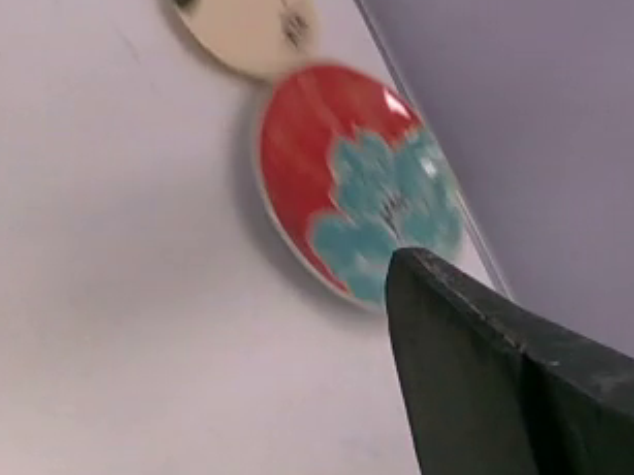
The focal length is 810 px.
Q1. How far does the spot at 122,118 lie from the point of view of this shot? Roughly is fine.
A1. Approx. 0.56 metres.

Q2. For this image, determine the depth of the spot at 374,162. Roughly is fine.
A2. Approx. 0.71 metres.

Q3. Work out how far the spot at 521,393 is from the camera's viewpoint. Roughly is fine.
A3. Approx. 0.09 metres.

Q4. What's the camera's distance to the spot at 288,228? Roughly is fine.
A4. Approx. 0.60 metres.

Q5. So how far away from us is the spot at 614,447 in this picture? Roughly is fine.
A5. Approx. 0.08 metres.

